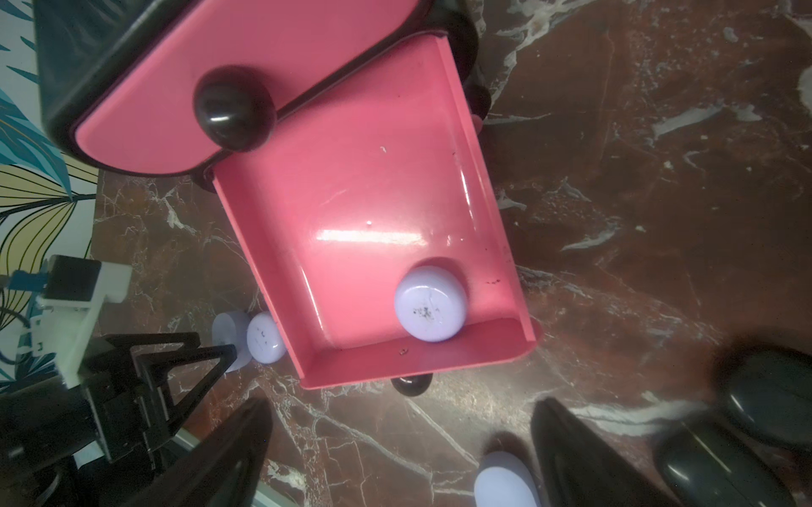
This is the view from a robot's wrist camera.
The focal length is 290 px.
Q: in the gripper frame, how should the end effector translate to align with the black knob at (235, 111)? A rough figure will do. Reply in plain English.
Lining up the fingers on the black knob at (235, 111) means moving them 65 millimeters left and 83 millimeters up.
How far in front of the end effector tip, along its axis, is the black knob at (235, 111)? A rough figure will do. Reply in plain English.
The fingertips would come level with the black knob at (235, 111) after a forward move of 60 millimeters.
